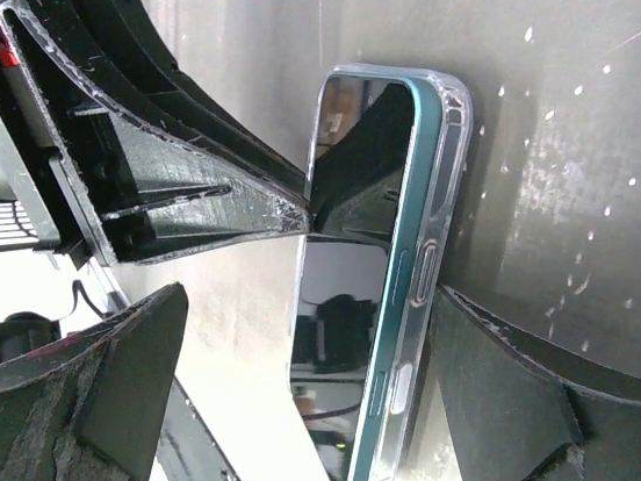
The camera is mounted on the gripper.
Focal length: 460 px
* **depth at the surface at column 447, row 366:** 0.13 meters.
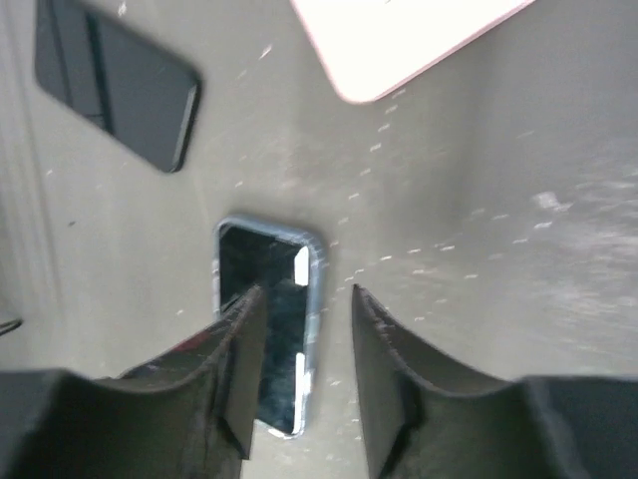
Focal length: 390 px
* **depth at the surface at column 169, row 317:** 0.31 meters.
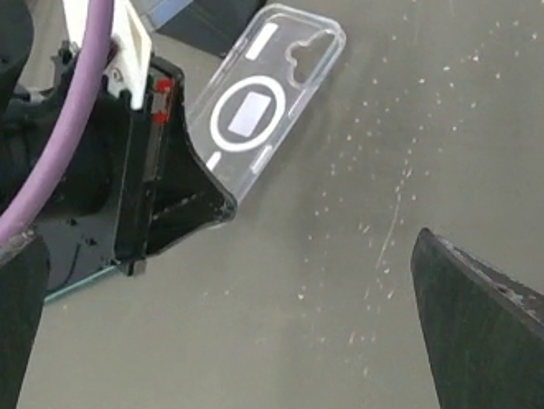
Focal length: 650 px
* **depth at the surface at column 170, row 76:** 0.28 meters.
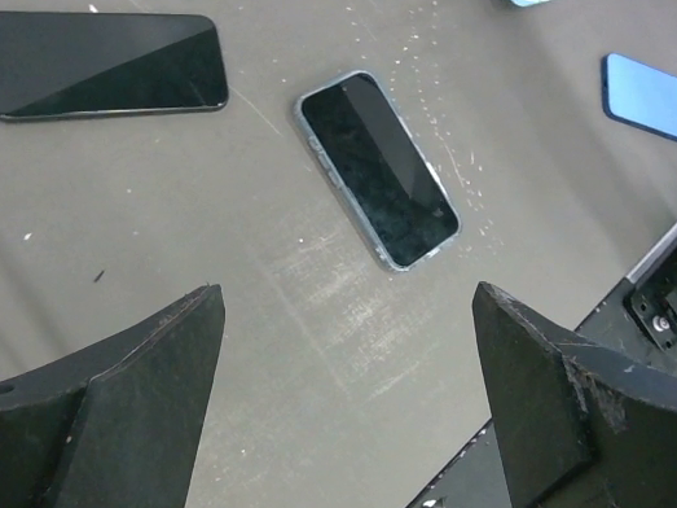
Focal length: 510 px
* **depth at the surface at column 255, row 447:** 0.33 meters.
